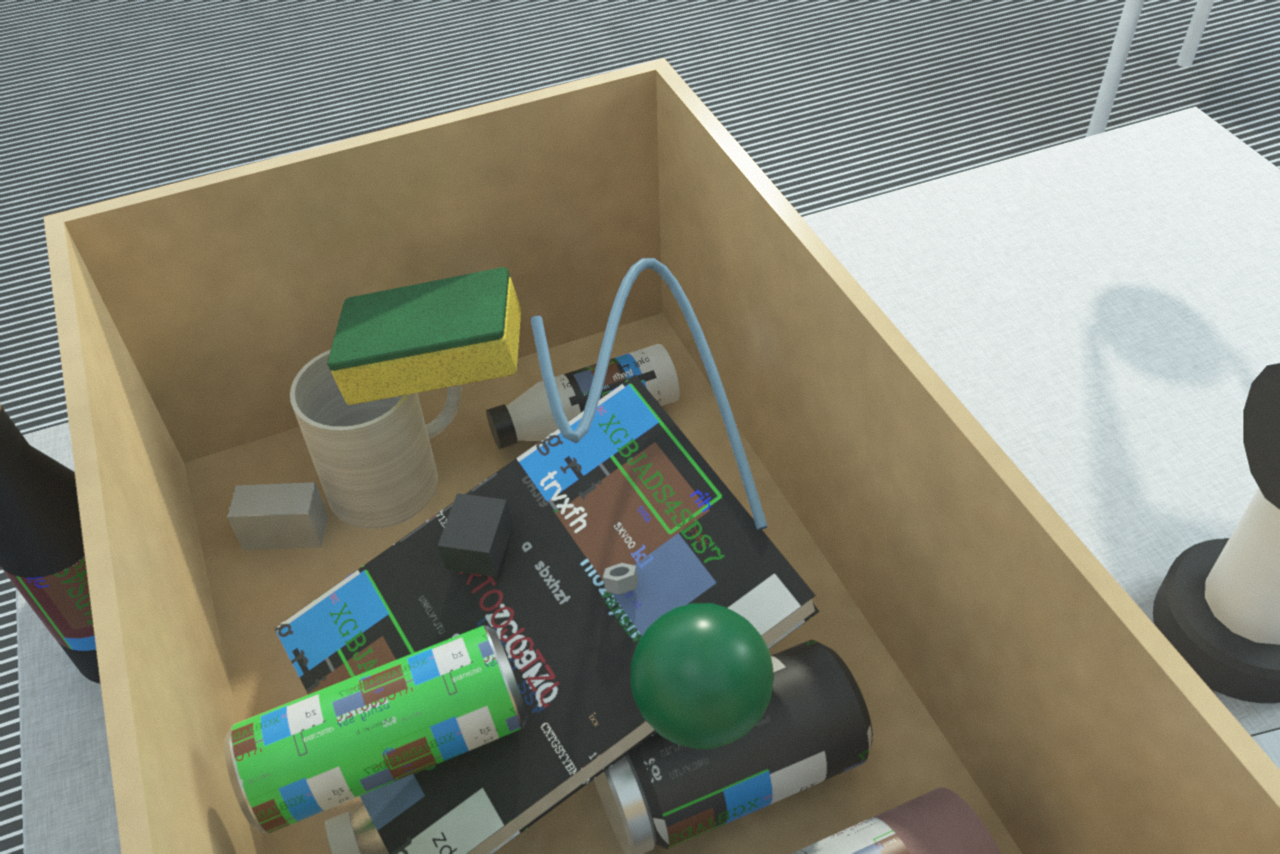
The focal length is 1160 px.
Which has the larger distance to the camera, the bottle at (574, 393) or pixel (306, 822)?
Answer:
the bottle at (574, 393)
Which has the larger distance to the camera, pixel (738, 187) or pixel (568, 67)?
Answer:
pixel (568, 67)
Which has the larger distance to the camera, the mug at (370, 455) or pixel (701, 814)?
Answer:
the mug at (370, 455)
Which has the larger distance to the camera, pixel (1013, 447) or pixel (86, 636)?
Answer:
pixel (1013, 447)
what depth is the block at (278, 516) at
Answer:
75.5cm
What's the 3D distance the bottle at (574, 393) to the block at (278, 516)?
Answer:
21.5cm
